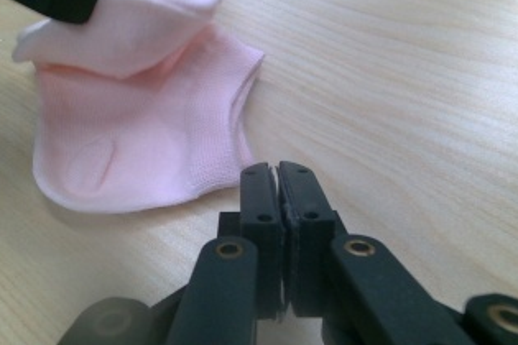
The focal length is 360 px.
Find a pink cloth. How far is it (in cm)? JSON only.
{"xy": [147, 73], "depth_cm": 15.3}
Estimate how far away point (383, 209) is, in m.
0.124
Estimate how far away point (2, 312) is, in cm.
11.0
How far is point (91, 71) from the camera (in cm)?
15.1
